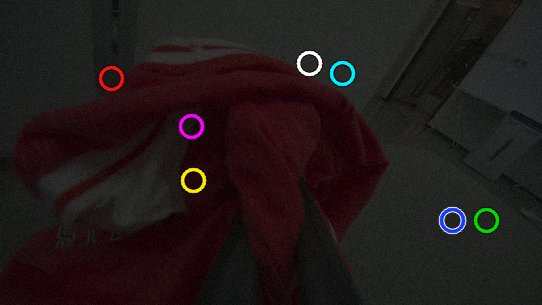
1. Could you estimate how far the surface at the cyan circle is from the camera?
0.813 m
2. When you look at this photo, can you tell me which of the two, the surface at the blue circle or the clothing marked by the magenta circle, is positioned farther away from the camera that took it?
the surface at the blue circle
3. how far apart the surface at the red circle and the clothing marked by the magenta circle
0.544 m
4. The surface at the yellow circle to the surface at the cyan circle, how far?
0.853 m
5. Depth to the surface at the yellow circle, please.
0.088 m
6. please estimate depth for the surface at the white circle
0.708 m
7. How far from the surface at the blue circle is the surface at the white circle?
0.581 m
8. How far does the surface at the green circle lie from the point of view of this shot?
0.410 m
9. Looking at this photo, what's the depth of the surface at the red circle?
0.478 m
